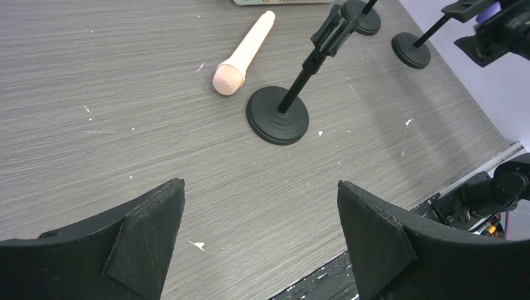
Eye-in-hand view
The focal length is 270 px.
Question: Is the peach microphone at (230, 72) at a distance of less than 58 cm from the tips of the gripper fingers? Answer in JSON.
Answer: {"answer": true}

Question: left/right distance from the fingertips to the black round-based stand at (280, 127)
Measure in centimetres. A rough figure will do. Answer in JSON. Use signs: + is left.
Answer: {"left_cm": -3}

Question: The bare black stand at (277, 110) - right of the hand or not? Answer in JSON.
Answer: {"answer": true}

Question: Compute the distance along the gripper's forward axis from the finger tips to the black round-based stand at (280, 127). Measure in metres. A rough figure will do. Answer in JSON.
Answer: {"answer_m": 0.23}

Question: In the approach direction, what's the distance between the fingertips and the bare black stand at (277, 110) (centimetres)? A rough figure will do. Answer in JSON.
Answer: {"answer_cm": 26}

